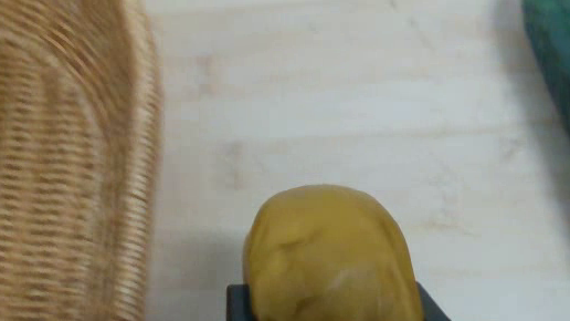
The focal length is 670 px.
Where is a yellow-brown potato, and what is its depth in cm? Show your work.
Position in the image: (337, 299)
Edge pixels: (255, 315), (419, 296)
Apparent span = sqrt((419 - 255)^2 + (315 - 296)^2) = 165 px
Physical span: about 4.2 cm
Depth = focal length * physical span / apparent span = 670 * 4.2 / 165 = 17.1 cm
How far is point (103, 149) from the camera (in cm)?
31.4
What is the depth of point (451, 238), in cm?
28.9
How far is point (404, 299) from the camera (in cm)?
16.7
